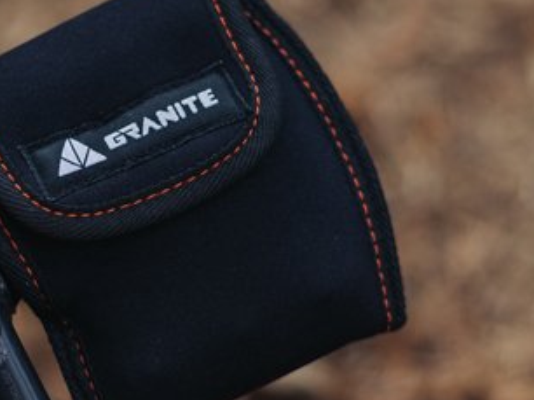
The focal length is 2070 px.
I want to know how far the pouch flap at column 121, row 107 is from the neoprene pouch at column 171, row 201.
I get 3.4 centimeters.

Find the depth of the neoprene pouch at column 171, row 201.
It's roughly 62.1 centimeters from the lens.

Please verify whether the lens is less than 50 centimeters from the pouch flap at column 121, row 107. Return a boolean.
False

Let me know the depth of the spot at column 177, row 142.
Approximately 62.7 centimeters.

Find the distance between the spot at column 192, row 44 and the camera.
63.8 centimeters from the camera.

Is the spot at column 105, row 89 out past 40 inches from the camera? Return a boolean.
False

